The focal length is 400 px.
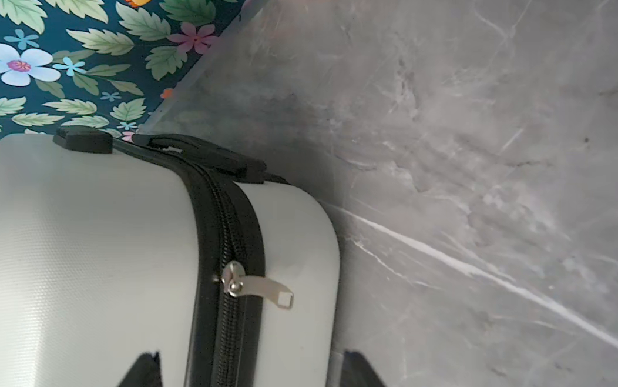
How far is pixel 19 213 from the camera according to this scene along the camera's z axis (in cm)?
16.3

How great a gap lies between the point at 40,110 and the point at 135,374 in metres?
0.564

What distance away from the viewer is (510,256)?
8.49 inches

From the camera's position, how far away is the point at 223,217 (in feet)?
0.684

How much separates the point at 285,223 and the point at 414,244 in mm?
77

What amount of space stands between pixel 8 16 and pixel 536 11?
43.0 cm

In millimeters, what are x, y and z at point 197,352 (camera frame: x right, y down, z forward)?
(-56, 73, 199)

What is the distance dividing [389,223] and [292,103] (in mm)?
124

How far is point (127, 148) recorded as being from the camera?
225mm

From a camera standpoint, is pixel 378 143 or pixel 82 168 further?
pixel 378 143

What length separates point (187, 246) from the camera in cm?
19.3

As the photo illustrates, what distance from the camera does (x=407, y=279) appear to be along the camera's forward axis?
0.256m

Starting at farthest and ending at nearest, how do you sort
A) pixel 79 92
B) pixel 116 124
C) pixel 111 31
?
pixel 116 124
pixel 79 92
pixel 111 31

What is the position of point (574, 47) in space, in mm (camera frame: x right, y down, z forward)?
(115, -62, 191)

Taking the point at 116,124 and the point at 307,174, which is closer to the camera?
the point at 307,174

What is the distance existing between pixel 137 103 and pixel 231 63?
8.99 inches

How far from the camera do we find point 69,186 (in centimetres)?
17.2

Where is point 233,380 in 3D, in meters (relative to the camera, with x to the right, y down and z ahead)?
(-0.040, 0.089, 0.211)

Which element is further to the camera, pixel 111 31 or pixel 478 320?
pixel 111 31

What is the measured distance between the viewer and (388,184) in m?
0.263

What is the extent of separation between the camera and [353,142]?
0.282m

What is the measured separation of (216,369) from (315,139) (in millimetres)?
168

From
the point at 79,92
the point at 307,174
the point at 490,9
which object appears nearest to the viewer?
the point at 490,9
